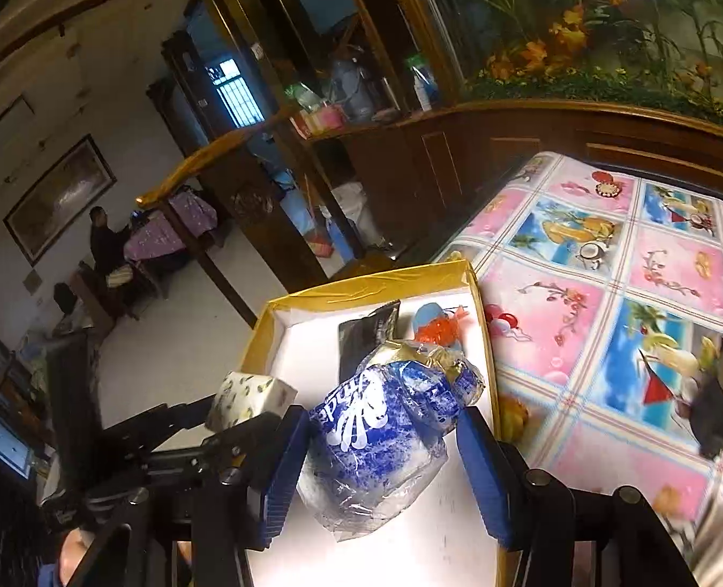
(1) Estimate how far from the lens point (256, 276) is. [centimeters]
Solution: Around 246.9 cm.
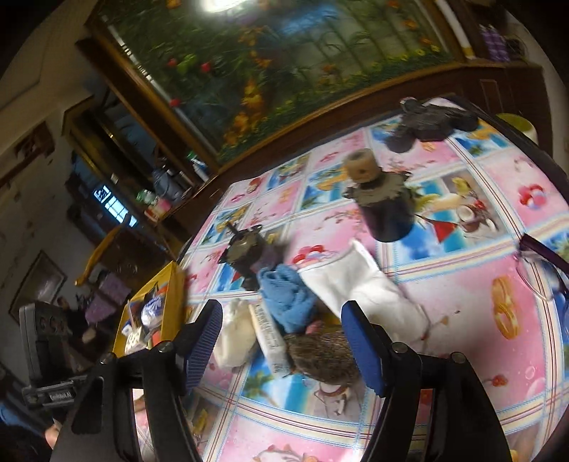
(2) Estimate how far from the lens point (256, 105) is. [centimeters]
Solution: Around 113.2 cm.
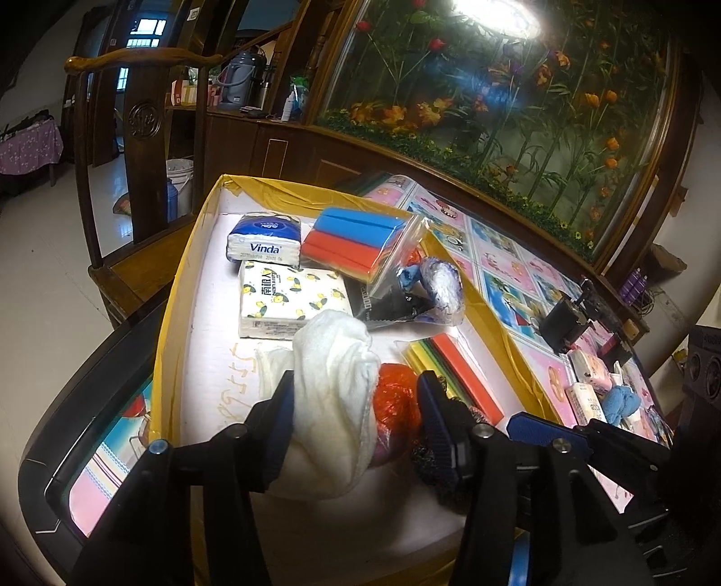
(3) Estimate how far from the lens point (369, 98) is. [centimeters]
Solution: Around 112.0 cm.
